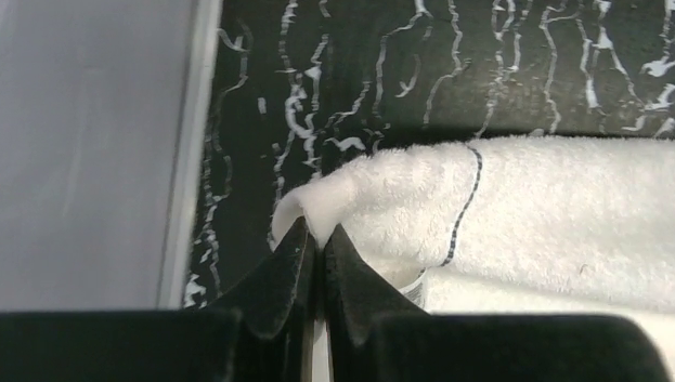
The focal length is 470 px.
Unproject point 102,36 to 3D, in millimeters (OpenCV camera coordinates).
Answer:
(-120, -79, 232)

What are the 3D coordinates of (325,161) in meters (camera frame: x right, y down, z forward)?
(-0.008, -0.019, 0.301)

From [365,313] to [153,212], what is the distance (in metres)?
0.287

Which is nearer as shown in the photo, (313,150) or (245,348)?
(245,348)

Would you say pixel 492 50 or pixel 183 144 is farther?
pixel 183 144

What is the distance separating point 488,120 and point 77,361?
11.04 inches

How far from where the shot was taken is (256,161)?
30.6 cm

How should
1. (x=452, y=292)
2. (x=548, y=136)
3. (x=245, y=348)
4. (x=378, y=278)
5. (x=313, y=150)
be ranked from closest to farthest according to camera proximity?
(x=245, y=348), (x=378, y=278), (x=452, y=292), (x=548, y=136), (x=313, y=150)

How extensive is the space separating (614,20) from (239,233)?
0.264 meters

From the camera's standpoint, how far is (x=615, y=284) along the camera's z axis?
26.5 centimetres

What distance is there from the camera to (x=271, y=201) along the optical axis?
12.22 inches

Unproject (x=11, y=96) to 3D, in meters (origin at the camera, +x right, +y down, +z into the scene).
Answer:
(-0.132, -0.038, 0.183)

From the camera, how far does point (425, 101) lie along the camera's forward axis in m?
0.287

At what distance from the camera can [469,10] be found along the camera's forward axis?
10.79 inches

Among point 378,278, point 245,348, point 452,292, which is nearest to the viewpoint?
point 245,348

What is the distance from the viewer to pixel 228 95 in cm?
30.0

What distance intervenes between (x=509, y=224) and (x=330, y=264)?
6.38 inches

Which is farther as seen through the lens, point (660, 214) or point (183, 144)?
point (183, 144)

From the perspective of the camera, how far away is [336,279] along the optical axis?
9.7cm

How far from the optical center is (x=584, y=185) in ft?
0.829

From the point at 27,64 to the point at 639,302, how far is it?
33.1cm

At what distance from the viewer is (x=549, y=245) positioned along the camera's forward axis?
0.253m

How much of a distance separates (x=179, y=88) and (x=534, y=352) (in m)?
0.315
